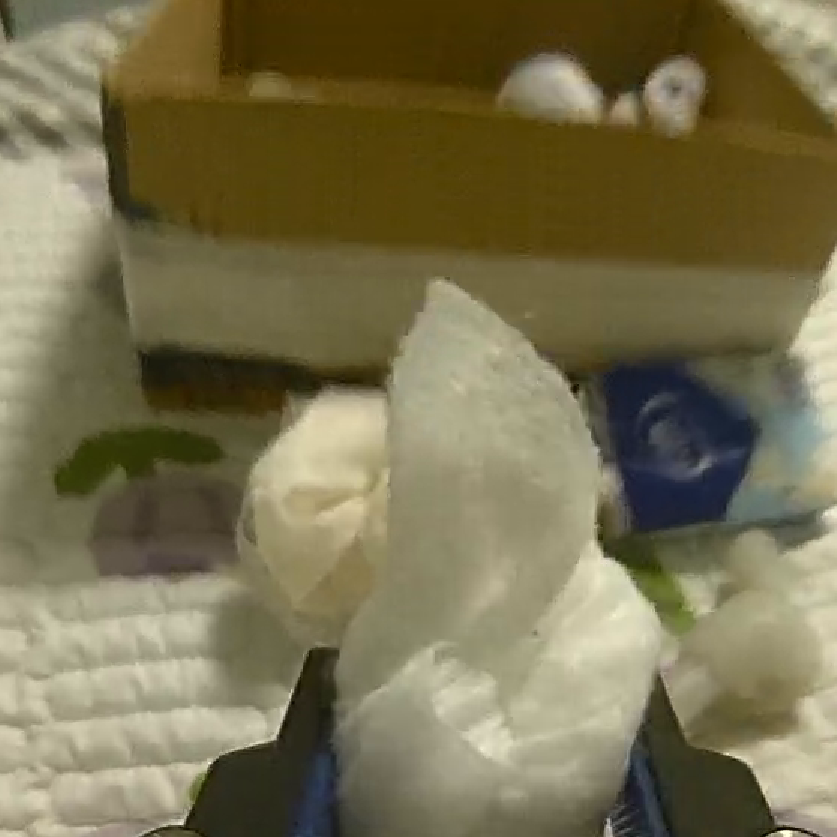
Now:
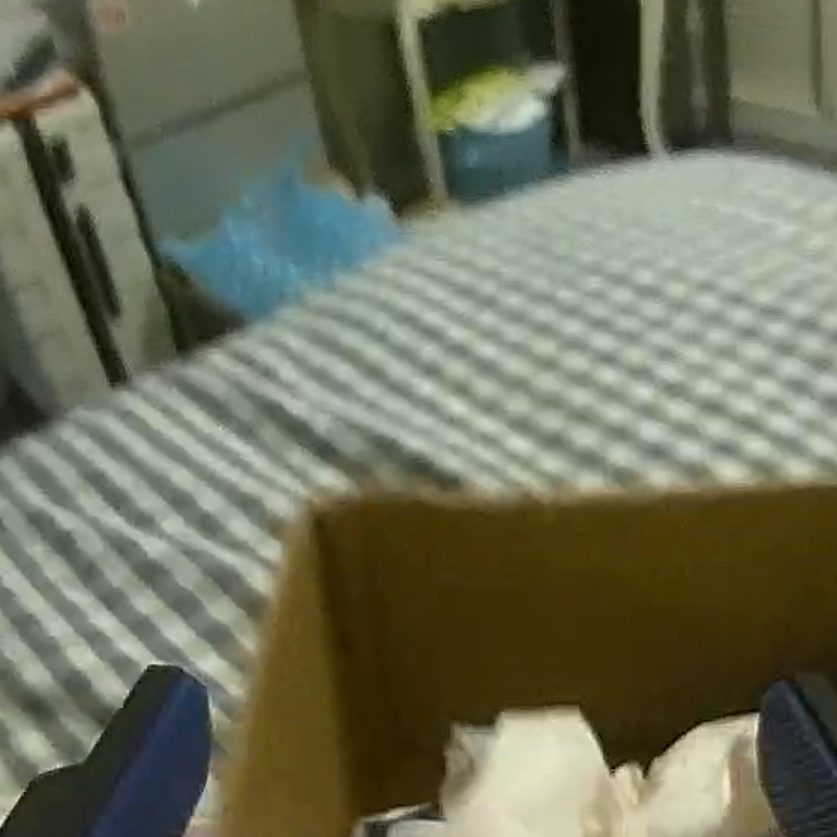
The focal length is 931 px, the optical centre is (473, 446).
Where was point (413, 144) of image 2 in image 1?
out of view
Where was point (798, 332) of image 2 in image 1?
hidden
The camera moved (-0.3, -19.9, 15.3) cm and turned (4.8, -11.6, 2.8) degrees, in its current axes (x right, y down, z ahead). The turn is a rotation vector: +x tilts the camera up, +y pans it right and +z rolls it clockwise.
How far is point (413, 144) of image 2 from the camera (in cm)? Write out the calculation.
Match in image 1: out of view, so can't triangulate
Estimated depth ≈ 190.0 cm
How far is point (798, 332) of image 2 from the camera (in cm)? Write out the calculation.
Match in image 1: hidden, so can't triangulate
Estimated depth ≈ 42.5 cm
